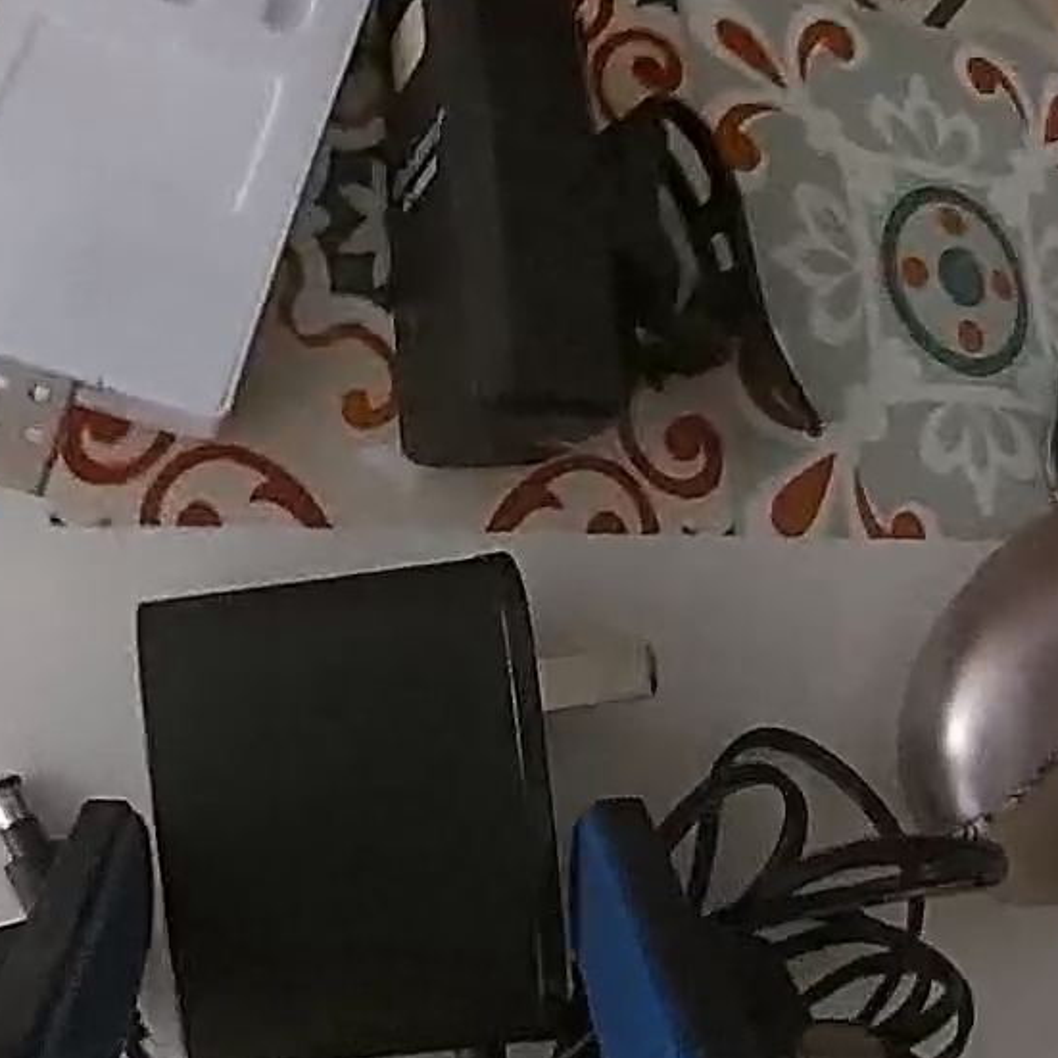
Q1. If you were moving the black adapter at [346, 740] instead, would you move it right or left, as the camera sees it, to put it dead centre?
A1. right

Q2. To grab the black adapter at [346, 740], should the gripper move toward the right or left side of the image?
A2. left

